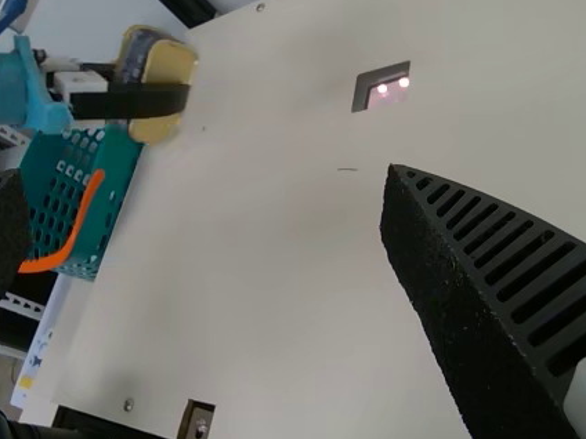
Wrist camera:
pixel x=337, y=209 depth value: 20.9 inches.
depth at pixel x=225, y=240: 23.7 inches.
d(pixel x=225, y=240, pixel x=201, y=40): 15.0 inches.
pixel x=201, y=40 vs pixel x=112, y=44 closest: Pixel x=201, y=40.
